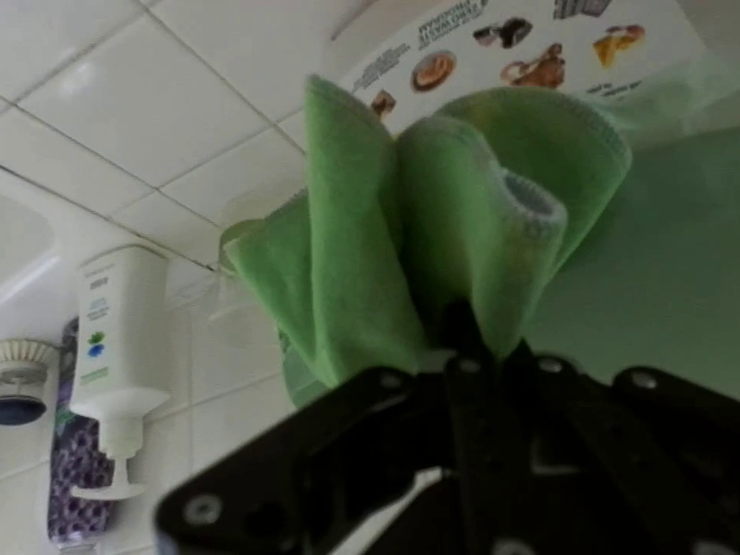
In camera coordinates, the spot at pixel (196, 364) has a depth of 553 mm.
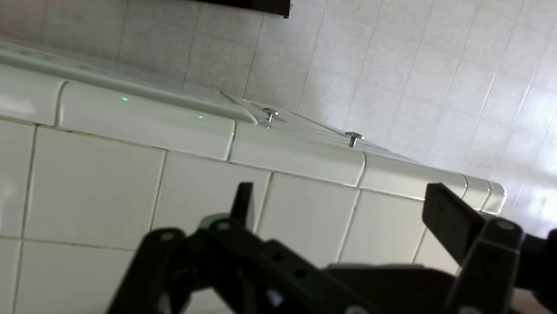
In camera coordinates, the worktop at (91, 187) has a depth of 304 mm.
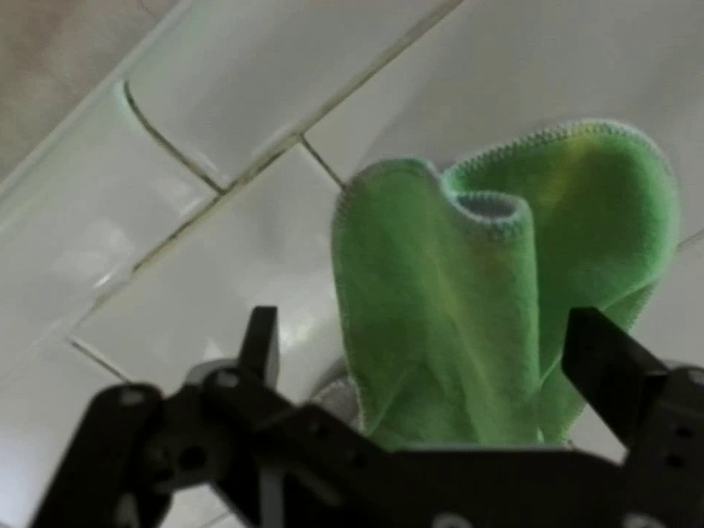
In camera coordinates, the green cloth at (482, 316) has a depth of 154 mm.
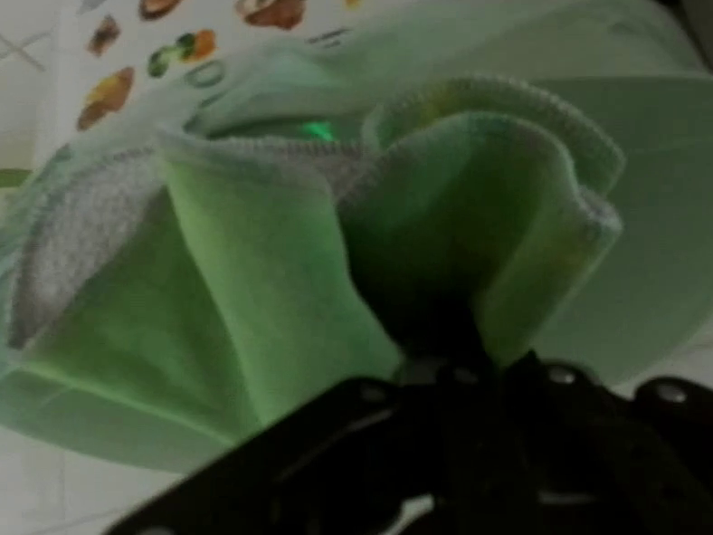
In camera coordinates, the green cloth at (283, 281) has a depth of 135 mm.
